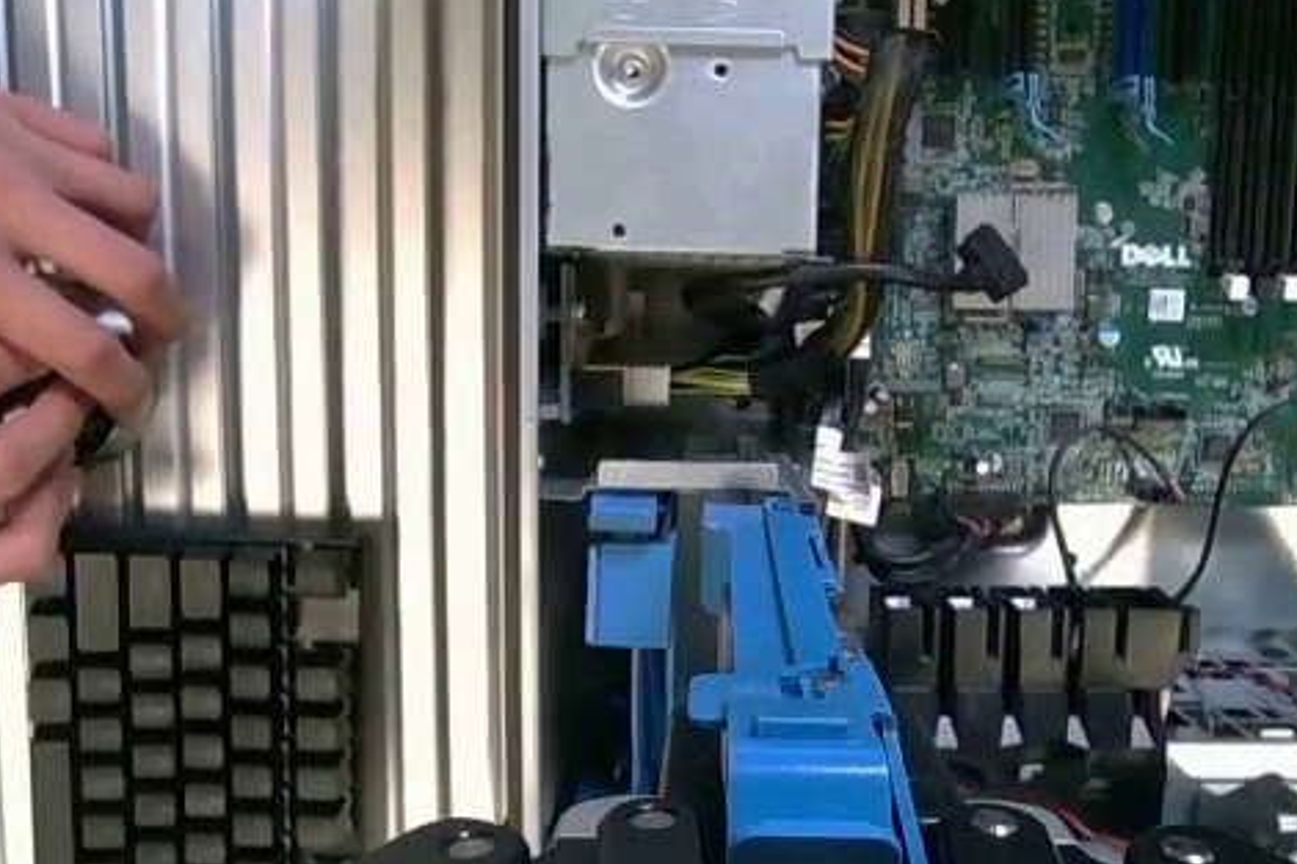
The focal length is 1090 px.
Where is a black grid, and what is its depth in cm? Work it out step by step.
Position in the image: (191, 663)
Opposite edges: (70, 768), (351, 768)
Span in the image = 351 - 70 = 281 px
True span ≈ 10.8 cm
Depth = focal length × true span / span in the image = 1090 × 10.8 / 281 = 41.9 cm
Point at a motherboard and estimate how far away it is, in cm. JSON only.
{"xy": [1262, 84], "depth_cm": 39.3}
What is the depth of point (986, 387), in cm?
40.9
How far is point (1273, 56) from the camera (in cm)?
39.2
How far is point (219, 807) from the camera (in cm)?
40.6
